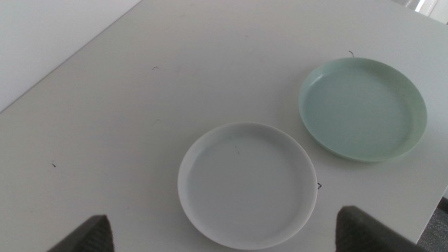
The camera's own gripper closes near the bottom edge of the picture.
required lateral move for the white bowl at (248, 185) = right
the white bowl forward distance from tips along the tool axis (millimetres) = 361
